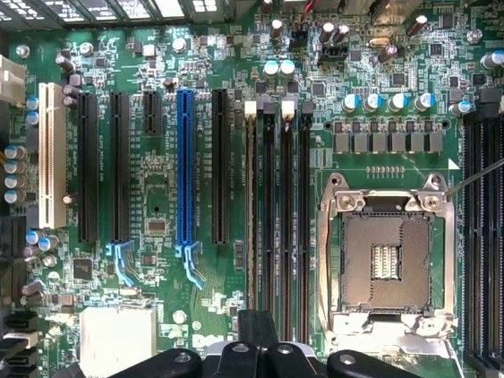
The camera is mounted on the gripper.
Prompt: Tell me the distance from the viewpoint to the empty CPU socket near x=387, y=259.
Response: about 20.4 centimetres

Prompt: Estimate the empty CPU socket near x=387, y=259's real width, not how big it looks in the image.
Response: about 4.8 centimetres

